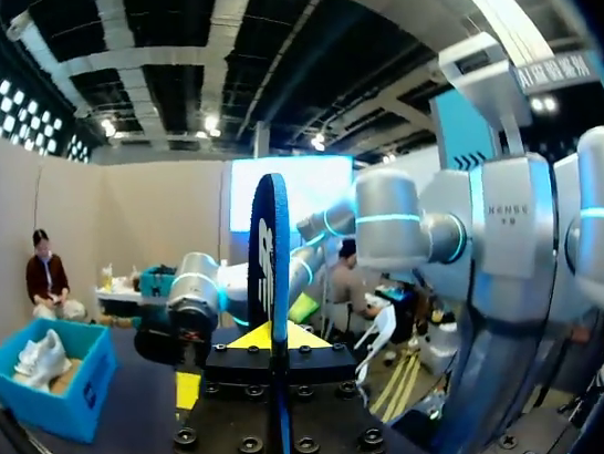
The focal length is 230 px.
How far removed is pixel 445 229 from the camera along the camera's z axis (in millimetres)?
439

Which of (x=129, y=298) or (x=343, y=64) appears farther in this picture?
(x=343, y=64)

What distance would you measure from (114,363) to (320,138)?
8.678m

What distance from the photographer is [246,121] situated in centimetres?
713.3

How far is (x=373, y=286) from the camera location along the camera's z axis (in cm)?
258.6

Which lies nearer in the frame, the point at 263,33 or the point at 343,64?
the point at 263,33

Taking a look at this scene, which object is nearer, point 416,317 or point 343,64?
point 416,317

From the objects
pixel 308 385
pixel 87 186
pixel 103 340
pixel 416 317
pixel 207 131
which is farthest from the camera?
pixel 207 131

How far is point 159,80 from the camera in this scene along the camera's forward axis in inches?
184.53

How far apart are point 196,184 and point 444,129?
8.124 ft

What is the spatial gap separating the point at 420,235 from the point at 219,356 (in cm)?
40.0

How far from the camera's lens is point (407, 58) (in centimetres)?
440.2

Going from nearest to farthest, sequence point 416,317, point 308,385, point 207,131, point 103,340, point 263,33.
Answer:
point 308,385, point 103,340, point 416,317, point 263,33, point 207,131

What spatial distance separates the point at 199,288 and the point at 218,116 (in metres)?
7.742

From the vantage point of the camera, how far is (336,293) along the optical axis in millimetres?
1847

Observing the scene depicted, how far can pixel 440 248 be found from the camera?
1.430 feet

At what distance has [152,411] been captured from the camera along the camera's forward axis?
0.339 meters

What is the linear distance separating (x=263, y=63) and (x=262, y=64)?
50 millimetres

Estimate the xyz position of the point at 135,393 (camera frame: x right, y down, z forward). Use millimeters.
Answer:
(-428, 441, 378)

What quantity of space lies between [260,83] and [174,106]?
2904 mm

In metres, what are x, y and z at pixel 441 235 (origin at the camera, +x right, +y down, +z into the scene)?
(0.297, 0.016, 0.432)

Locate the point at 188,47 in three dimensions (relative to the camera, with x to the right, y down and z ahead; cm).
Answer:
(-246.5, -415.5, 369.2)

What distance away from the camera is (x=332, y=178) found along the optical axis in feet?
6.023
